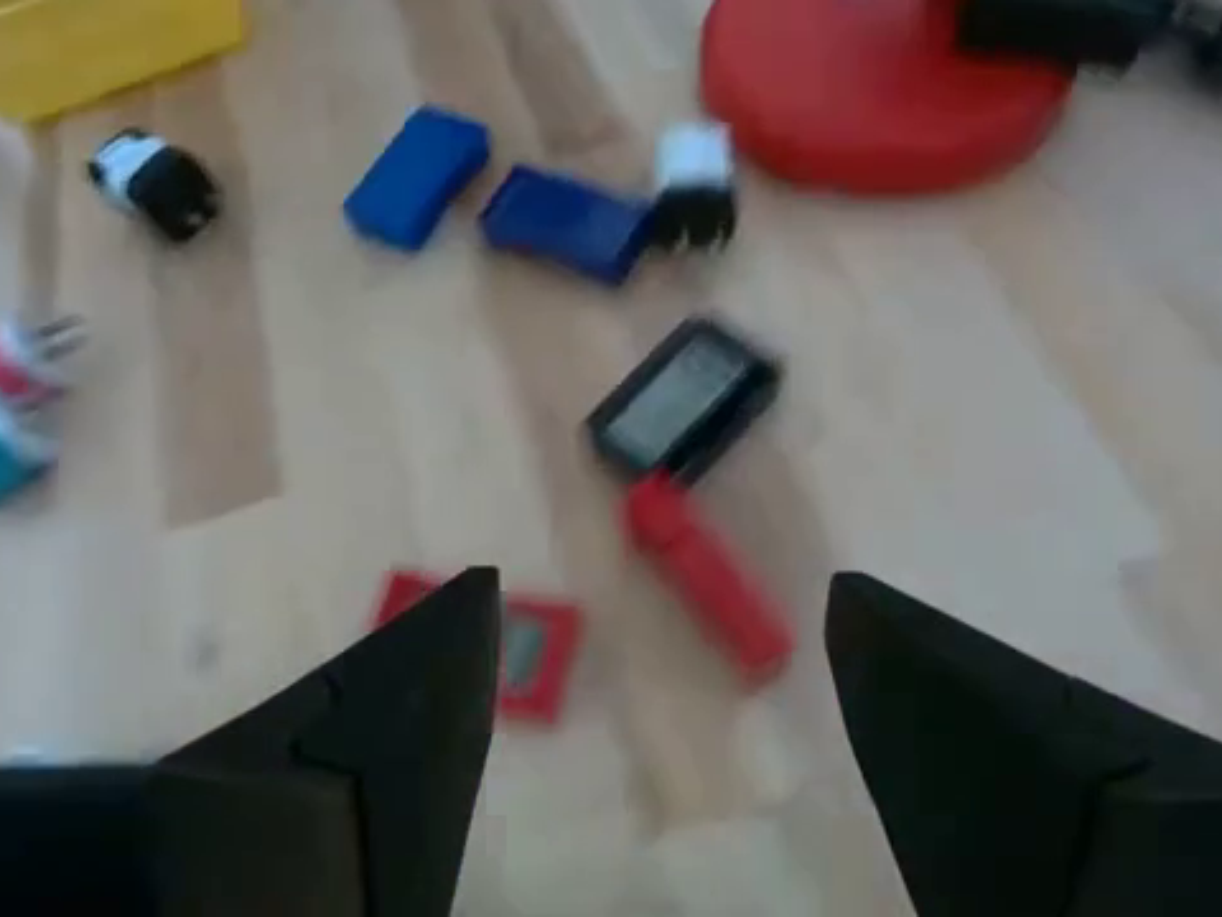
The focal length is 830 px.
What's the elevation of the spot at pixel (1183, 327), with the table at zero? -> 0.0 cm
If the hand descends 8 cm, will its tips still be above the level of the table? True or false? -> true
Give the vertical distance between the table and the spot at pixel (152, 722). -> 0.0 cm
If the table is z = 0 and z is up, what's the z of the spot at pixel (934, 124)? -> 2.6 cm
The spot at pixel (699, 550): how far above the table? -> 3.3 cm
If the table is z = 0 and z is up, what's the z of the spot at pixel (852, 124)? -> 2.6 cm
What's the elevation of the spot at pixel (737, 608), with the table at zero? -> 3.4 cm
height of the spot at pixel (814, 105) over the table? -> 2.6 cm
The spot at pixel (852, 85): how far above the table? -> 2.6 cm
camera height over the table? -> 25.0 cm
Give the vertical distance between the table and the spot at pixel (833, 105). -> 2.6 cm
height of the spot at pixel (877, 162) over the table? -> 1.9 cm
